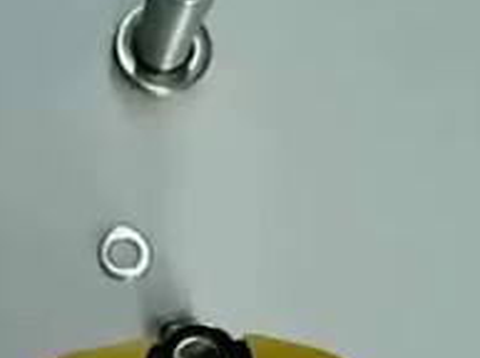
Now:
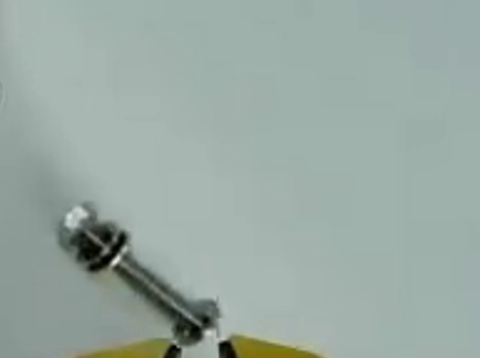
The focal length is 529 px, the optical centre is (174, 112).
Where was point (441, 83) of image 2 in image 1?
out of view
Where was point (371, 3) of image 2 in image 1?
out of view
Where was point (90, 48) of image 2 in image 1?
[253, 245]
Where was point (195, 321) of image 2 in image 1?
out of view
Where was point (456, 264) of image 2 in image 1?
out of view
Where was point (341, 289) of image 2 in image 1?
out of view
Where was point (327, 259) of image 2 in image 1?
out of view
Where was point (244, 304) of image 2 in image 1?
out of view
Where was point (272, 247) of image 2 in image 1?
out of view
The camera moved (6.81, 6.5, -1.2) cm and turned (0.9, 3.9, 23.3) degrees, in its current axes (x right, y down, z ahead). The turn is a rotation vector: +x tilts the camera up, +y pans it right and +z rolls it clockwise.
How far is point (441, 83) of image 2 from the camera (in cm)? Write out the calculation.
Match in image 1: out of view, so can't triangulate
Depth ≈ 21.8 cm
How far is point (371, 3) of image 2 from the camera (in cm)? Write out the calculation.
Match in image 1: out of view, so can't triangulate
Depth ≈ 22.8 cm
